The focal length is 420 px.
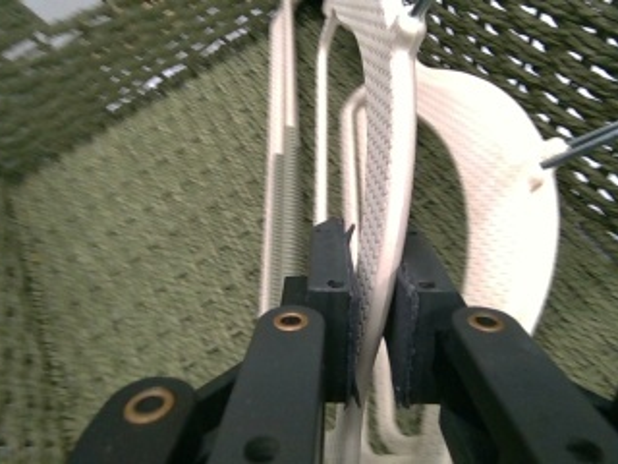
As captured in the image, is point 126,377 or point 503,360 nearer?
point 503,360

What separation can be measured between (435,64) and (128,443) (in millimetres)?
226

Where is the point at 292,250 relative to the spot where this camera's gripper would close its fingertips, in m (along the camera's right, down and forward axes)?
(-0.021, 0.002, 0.107)

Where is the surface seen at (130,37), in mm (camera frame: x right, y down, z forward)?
(-109, -119, 258)

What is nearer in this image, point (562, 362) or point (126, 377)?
point (562, 362)

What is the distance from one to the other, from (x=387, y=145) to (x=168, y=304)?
168 millimetres

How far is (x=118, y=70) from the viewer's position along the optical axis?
0.27 meters

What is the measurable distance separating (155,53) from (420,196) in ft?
0.63

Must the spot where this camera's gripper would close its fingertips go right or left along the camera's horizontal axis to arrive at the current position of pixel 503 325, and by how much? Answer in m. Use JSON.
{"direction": "right", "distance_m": 0.020}

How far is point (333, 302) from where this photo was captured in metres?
0.08

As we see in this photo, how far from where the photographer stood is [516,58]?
0.17 meters

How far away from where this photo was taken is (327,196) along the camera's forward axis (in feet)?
0.78

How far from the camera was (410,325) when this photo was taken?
78mm

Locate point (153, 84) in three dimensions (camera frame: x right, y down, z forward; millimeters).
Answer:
(-106, -101, 288)

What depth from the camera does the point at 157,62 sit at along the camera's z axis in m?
0.28

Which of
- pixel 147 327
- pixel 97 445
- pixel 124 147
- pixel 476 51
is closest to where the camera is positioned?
pixel 97 445

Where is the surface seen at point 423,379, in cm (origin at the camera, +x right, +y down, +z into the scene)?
(2.2, 2.8, 7.8)

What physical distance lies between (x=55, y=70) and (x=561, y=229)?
28.9cm

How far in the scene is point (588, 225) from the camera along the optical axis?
7.40 inches

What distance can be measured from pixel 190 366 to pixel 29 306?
0.10m

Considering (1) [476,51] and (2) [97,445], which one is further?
(1) [476,51]

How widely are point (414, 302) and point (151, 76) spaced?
0.27m

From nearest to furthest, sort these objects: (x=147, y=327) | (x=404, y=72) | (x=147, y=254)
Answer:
(x=404, y=72) → (x=147, y=327) → (x=147, y=254)

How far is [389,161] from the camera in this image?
3.26 inches

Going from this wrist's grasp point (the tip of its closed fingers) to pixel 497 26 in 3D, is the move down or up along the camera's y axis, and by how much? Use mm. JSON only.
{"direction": "up", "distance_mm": 93}

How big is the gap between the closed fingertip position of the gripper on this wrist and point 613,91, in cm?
11.2

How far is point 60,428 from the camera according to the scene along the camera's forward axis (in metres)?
0.20
